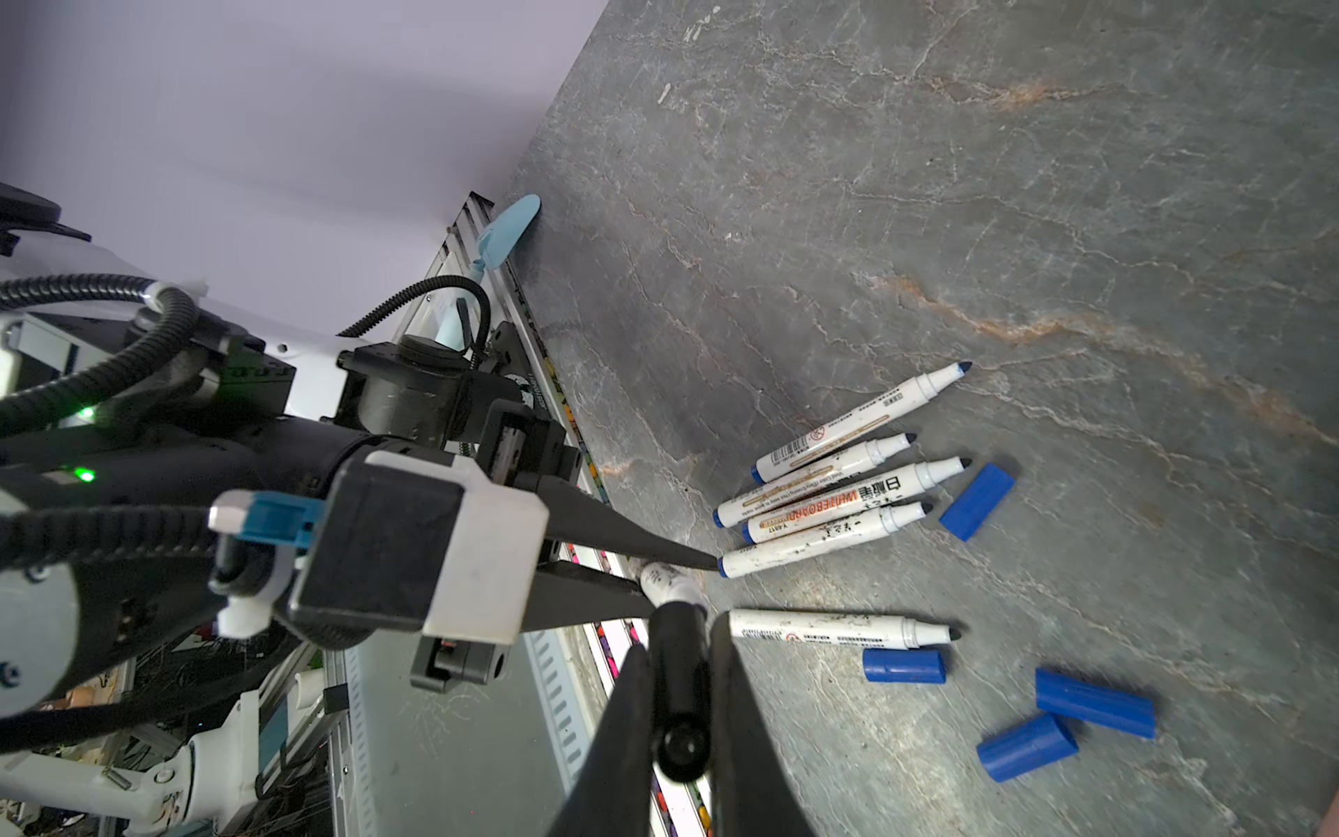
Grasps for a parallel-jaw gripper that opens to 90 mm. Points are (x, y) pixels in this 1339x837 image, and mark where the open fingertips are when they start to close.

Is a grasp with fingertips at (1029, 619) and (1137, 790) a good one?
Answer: Yes

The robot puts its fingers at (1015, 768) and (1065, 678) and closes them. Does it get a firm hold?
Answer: No

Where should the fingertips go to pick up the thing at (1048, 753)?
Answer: [[1005, 644], [1095, 783]]

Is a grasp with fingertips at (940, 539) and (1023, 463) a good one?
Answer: Yes

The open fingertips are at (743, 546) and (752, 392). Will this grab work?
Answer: No

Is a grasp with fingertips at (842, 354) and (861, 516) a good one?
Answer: No

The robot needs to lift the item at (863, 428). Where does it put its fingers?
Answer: [[808, 417], [870, 567]]

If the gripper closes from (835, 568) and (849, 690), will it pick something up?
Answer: Yes

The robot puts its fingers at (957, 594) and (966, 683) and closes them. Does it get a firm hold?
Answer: No

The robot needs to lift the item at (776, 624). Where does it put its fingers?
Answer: [[830, 589], [838, 665]]

